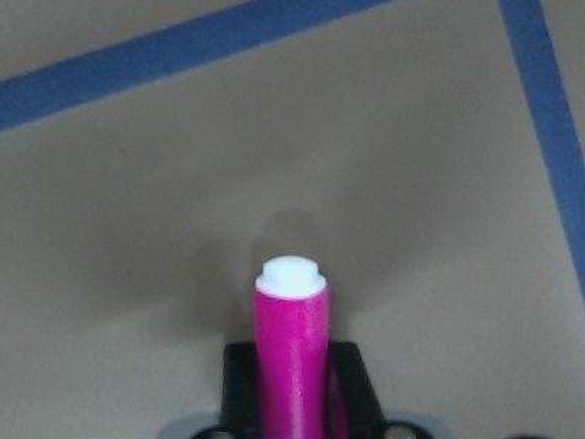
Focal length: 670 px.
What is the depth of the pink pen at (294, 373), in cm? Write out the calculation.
Actual size ≈ 1.5 cm
Endpoints: (257, 373), (327, 373)
Apparent size = 327 - 257 = 70 px
Distance from the camera = focal length × actual size / apparent size = 670 × 1.5 / 70 = 14.4 cm
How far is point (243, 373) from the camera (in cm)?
14.2
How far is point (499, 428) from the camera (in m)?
0.162
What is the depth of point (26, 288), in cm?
14.6
